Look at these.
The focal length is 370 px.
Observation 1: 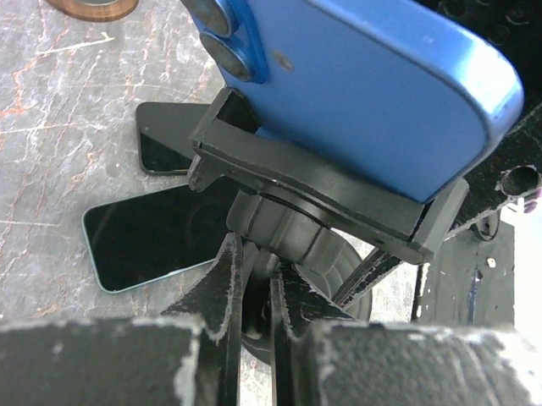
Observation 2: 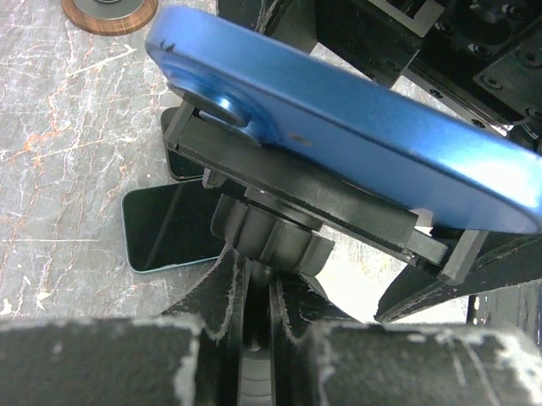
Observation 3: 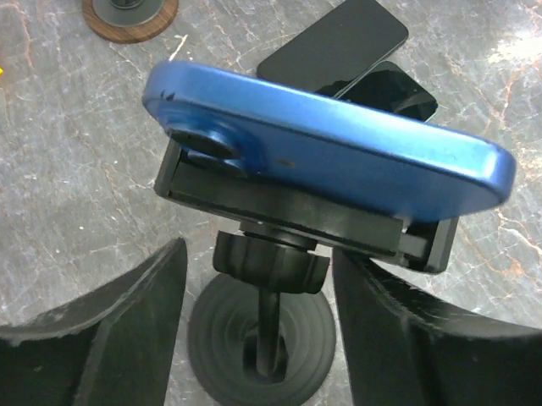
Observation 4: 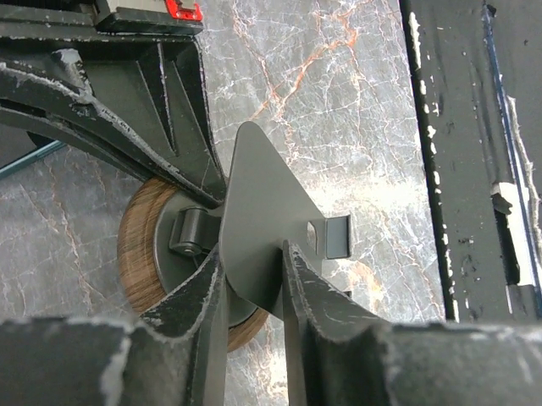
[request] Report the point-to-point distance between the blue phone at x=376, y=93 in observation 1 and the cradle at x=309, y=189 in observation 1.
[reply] Measured in 3D, the distance from the blue phone at x=376, y=93 in observation 1 to the cradle at x=309, y=189 in observation 1 is 3.9 centimeters.
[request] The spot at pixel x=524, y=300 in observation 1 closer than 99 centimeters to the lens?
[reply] yes
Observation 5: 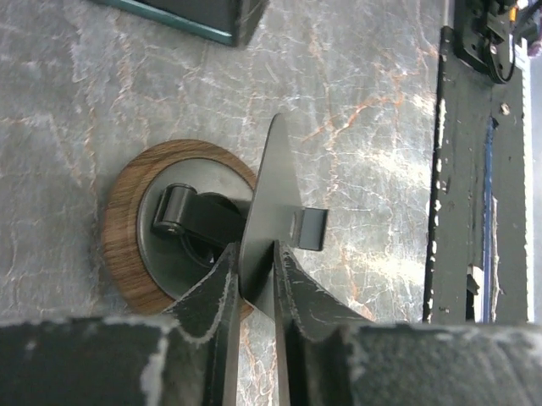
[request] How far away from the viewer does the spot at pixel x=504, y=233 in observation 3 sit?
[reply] The spot at pixel x=504, y=233 in observation 3 has a depth from the camera of 31.0 centimeters.
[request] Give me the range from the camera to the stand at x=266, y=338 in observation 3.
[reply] The range from the camera to the stand at x=266, y=338 in observation 3 is 11.3 centimeters.
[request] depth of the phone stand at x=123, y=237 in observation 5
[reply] Seen from the camera, the phone stand at x=123, y=237 in observation 5 lies at a depth of 14.8 centimeters.
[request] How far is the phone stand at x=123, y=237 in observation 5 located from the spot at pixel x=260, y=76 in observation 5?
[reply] Measured in 3D, the distance from the phone stand at x=123, y=237 in observation 5 to the spot at pixel x=260, y=76 in observation 5 is 13.3 centimeters.
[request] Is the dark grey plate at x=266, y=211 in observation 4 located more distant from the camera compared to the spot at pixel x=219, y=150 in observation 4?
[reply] no
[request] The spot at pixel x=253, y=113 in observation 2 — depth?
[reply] The distance from the camera to the spot at pixel x=253, y=113 in observation 2 is 7.3 centimeters.
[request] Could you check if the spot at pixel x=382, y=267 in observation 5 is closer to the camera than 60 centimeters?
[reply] yes
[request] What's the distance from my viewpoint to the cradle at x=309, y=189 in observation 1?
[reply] The depth at the cradle at x=309, y=189 in observation 1 is 10.2 centimeters.
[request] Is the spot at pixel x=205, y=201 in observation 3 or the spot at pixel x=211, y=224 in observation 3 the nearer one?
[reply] Of the two, the spot at pixel x=205, y=201 in observation 3 and the spot at pixel x=211, y=224 in observation 3, the one nearest the camera is the spot at pixel x=205, y=201 in observation 3.
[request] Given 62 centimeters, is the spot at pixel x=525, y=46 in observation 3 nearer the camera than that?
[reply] yes
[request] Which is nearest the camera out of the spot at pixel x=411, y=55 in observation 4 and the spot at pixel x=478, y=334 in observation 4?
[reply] Of the spot at pixel x=411, y=55 in observation 4 and the spot at pixel x=478, y=334 in observation 4, nearest the camera position is the spot at pixel x=478, y=334 in observation 4.
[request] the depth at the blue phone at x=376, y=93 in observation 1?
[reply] The distance from the camera to the blue phone at x=376, y=93 in observation 1 is 6.8 centimeters.
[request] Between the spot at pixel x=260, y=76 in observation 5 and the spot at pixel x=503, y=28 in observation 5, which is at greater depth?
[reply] Of the spot at pixel x=260, y=76 in observation 5 and the spot at pixel x=503, y=28 in observation 5, the camera is farther from the spot at pixel x=503, y=28 in observation 5.
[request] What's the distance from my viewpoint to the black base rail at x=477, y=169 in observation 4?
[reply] The distance from the camera to the black base rail at x=477, y=169 in observation 4 is 25.2 centimeters.
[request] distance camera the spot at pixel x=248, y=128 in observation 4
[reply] The z-distance from the camera to the spot at pixel x=248, y=128 in observation 4 is 13.7 centimeters.
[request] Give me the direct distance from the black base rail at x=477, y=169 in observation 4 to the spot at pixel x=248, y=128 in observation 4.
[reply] The spot at pixel x=248, y=128 in observation 4 lies at a distance from the black base rail at x=477, y=169 in observation 4 of about 19.0 centimeters.
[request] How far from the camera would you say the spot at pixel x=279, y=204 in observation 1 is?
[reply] The spot at pixel x=279, y=204 in observation 1 appears at a camera distance of 10.7 centimeters.
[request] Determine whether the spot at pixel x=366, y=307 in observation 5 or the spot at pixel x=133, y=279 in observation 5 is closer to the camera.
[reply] Looking at the spot at pixel x=366, y=307 in observation 5 and the spot at pixel x=133, y=279 in observation 5, the camera sits closer to the spot at pixel x=133, y=279 in observation 5.
